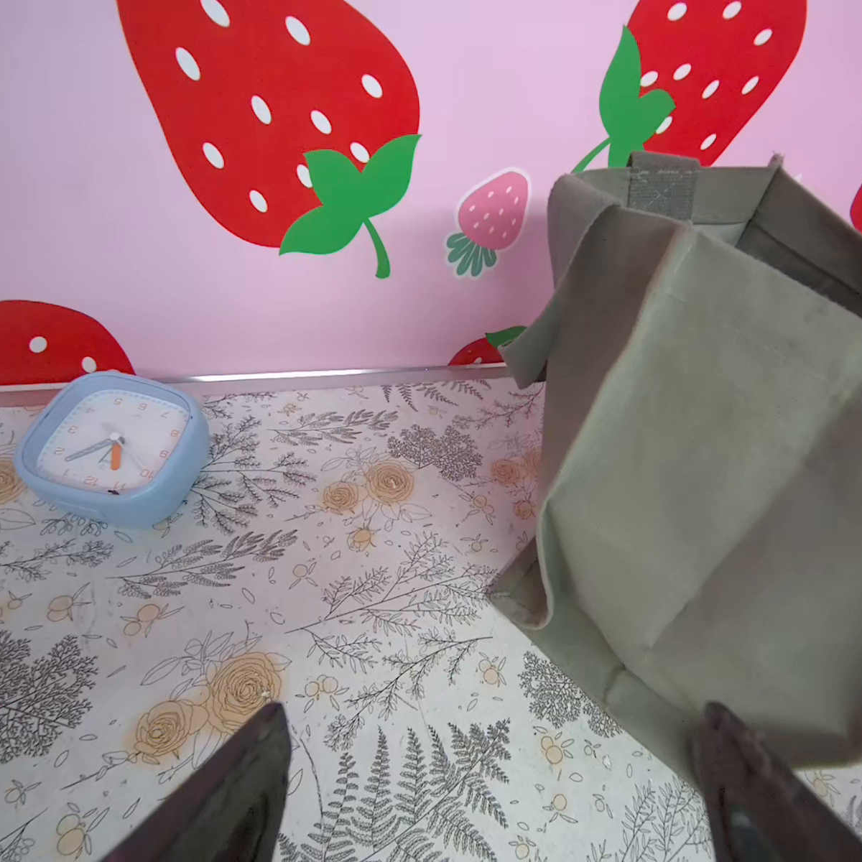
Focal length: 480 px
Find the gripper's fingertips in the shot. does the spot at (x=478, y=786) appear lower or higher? Lower.
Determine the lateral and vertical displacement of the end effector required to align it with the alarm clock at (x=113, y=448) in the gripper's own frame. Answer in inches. Left by 10.1 in, then down by 2.2 in.
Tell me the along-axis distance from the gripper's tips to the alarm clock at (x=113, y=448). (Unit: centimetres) 22.3 cm.
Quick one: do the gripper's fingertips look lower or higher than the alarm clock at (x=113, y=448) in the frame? Lower.
